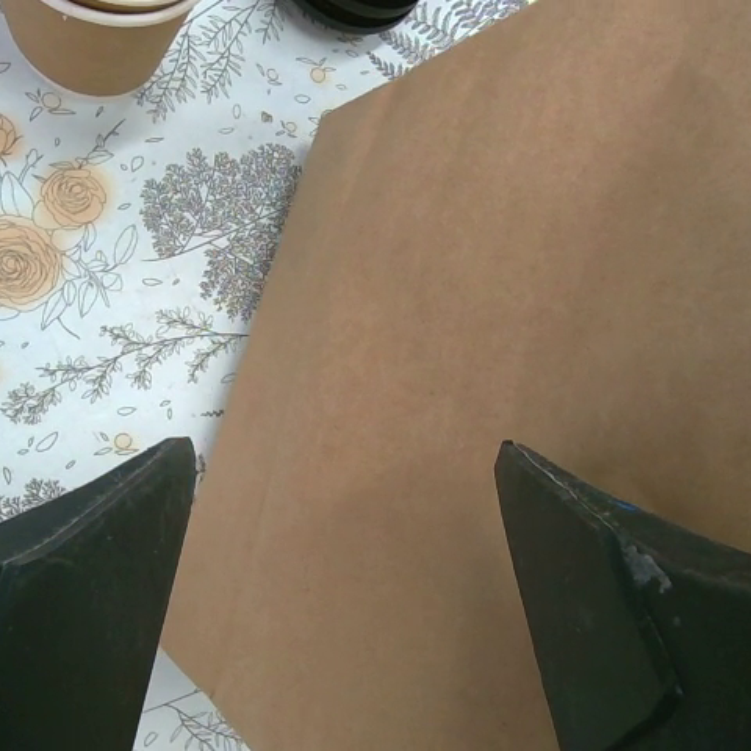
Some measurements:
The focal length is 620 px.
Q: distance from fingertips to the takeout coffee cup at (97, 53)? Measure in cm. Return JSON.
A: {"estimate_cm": 19.1}
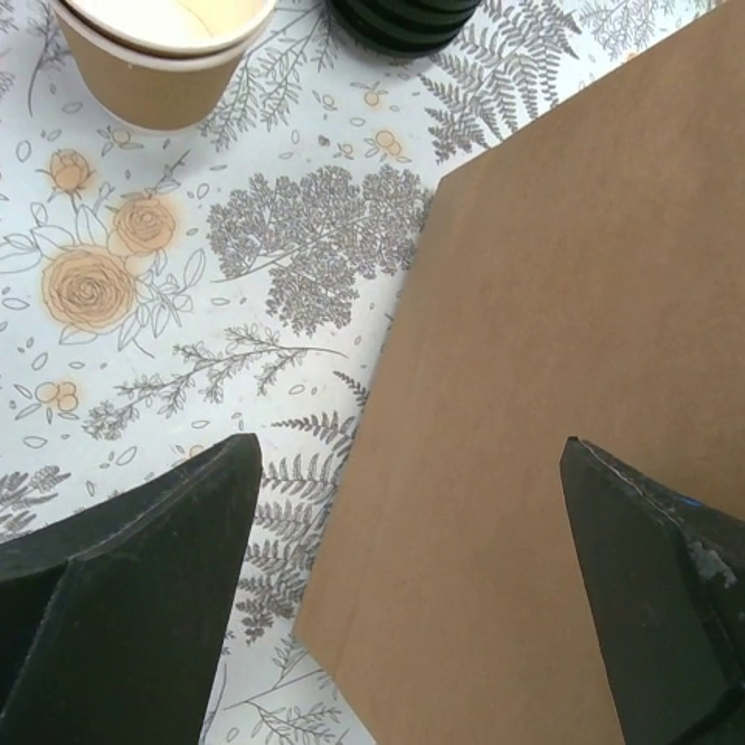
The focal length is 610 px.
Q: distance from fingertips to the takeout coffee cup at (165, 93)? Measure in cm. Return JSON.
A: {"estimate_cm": 19.6}
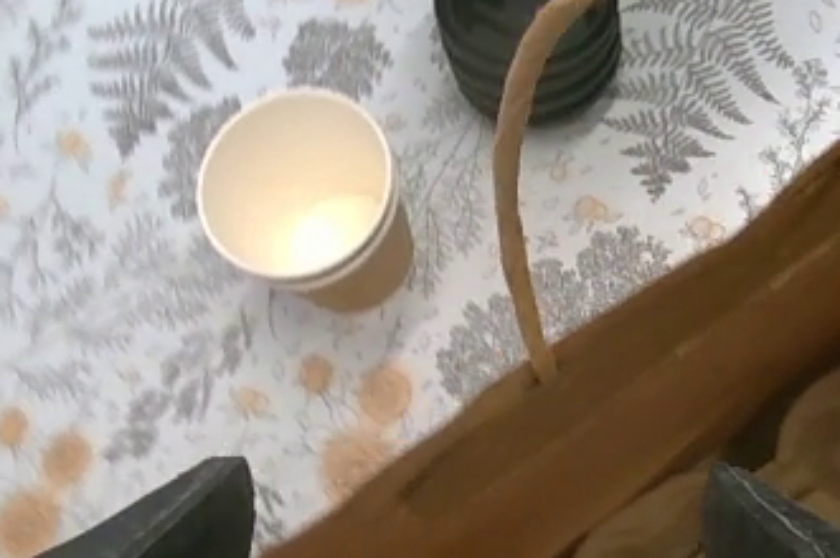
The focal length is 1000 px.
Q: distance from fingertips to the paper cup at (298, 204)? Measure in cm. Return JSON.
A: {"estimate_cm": 33.8}
